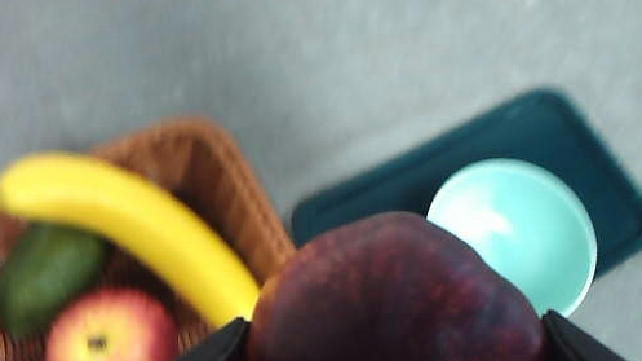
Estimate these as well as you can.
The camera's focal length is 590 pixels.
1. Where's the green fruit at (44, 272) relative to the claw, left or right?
Left.
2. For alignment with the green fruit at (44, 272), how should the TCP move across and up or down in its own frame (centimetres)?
Left 21.3 cm, then down 9.9 cm.
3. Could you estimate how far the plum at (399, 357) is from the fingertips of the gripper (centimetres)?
3.0 cm.
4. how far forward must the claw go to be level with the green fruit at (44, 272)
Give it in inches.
8.2 in.
